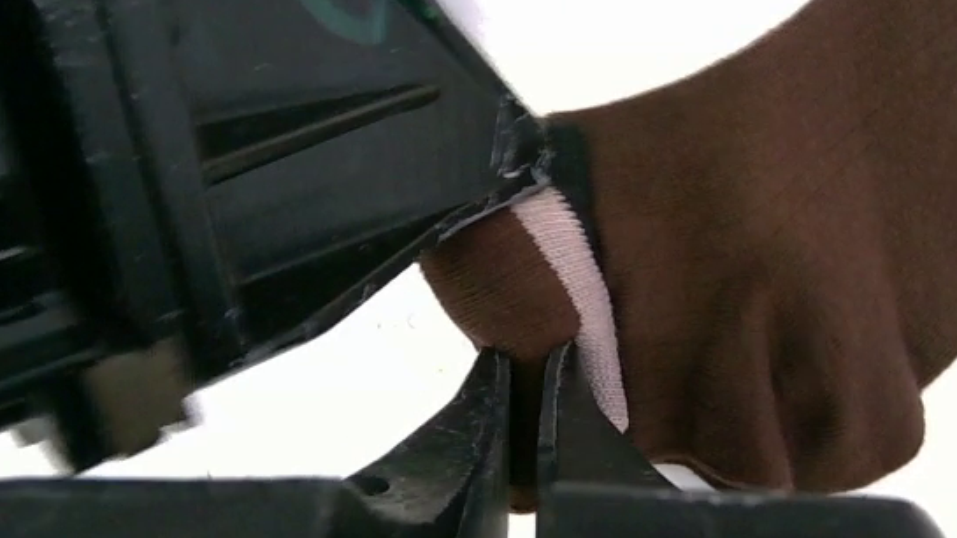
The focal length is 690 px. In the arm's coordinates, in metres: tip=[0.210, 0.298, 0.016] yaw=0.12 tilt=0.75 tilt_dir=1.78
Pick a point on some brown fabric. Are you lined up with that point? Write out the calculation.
Brown fabric: at (822, 208)
Going straight down, the gripper lands at: (538, 352)
Error right in the image ≈ 0.061 m
Error up in the image ≈ 0.033 m
Image right, in the arm's axes = (cos(yaw), sin(yaw)) = (cos(0.12), sin(0.12)) = (0.993, 0.120)
Image up, in the arm's axes = (-sin(yaw), cos(yaw)) = (-0.120, 0.993)
Move = error right * image right + error up * image up = 0.061 * (0.993, 0.120) + 0.033 * (-0.120, 0.993) = (0.057, 0.040) m
Target = tip + move = (0.210, 0.298) + (0.057, 0.040) = (0.267, 0.338) m
Distance to move = sqrt(0.057^2 + 0.040^2) = 0.070 m
Lined up (within 0.02 m)? 0.070 >= 0.02, so no
